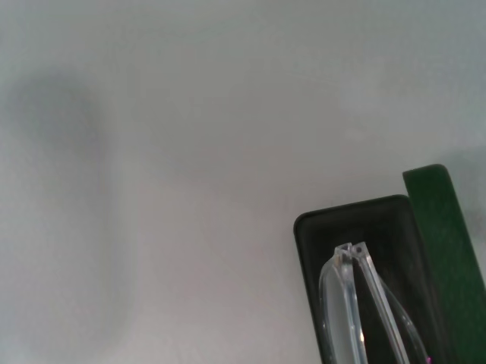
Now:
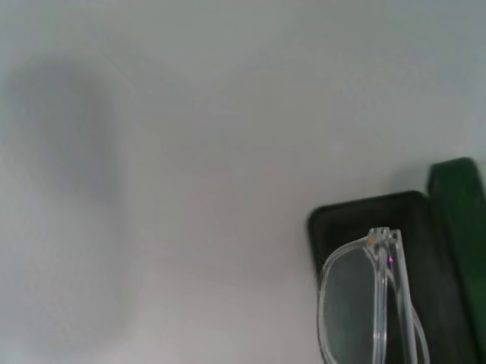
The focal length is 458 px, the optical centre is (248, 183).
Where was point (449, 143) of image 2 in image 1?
[438, 144]
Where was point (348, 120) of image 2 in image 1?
[336, 124]
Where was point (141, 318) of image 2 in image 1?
[133, 323]
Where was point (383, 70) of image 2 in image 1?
[370, 72]
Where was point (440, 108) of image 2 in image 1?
[428, 109]
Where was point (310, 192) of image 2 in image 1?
[298, 196]
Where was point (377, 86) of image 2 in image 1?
[364, 89]
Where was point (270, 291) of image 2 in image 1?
[258, 296]
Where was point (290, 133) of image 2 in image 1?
[277, 138]
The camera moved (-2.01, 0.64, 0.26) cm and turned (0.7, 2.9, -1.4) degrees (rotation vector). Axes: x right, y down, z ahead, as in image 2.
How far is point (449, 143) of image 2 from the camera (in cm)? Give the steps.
Match in image 1: (438, 144)
Lens distortion: small
Without the rotation = (438, 144) rotated by (-0.7, -2.9, 1.4) degrees = (412, 155)
Shift in x = 412 - 449 = -37 px
Pixels from centre = 412 - 248 = 164 px
Depth = (focal length · move right - pixels from centre · move ahead) / shift = (458 · (-2.01) - 164 · 0.26) / (-37) = (-920.58 - 42.64) / (-37) = -963.22 / (-37) = 26.0 cm
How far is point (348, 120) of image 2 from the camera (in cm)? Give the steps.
Match in image 1: (336, 124)
Lens distortion: small
Without the rotation = (336, 124) rotated by (-0.7, -2.9, 1.4) degrees = (313, 132)
Shift in x = 313 - 348 = -35 px
Pixels from centre = 313 - 248 = 65 px
Depth = (focal length · move right - pixels from centre · move ahead) / shift = (458 · (-2.01) - 65 · 0.26) / (-35) = (-920.58 - 16.9) / (-35) = -937.48 / (-35) = 26.8 cm
